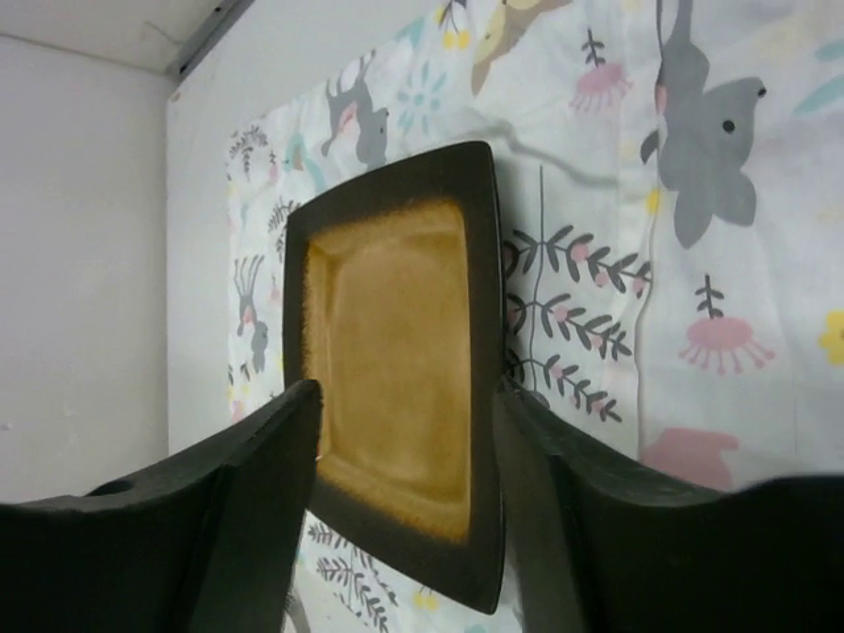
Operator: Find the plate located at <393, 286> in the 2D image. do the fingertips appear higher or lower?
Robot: The fingertips are lower in the 2D image.
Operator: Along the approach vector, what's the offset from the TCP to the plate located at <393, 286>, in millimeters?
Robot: 111 mm from the fingertips.
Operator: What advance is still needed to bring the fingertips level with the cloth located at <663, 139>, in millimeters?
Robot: 70 mm forward.
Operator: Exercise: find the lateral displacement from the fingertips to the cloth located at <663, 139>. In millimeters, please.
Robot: Close to 83 mm to the right.
